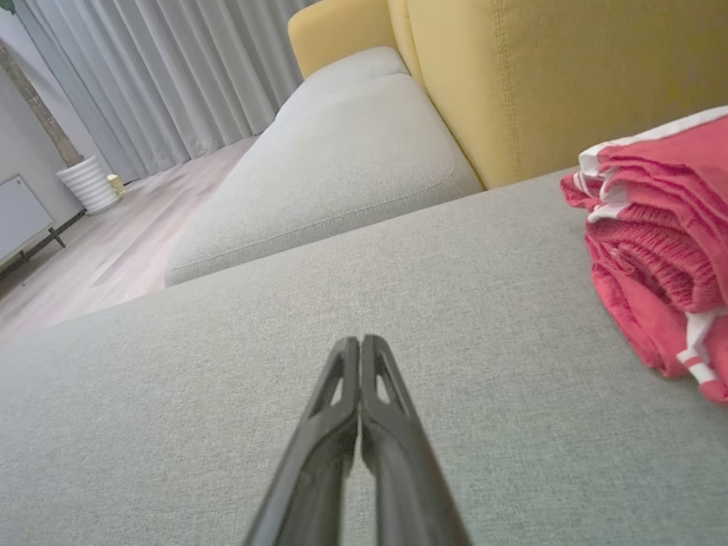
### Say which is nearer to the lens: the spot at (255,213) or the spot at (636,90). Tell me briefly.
The nearer one is the spot at (636,90).

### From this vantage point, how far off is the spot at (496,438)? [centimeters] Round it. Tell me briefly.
That's 21 cm.

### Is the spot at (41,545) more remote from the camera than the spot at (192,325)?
Nope

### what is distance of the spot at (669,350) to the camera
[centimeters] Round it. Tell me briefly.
It's roughly 20 cm from the lens.

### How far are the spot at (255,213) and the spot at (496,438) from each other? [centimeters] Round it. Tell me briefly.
I'd say 61 cm.

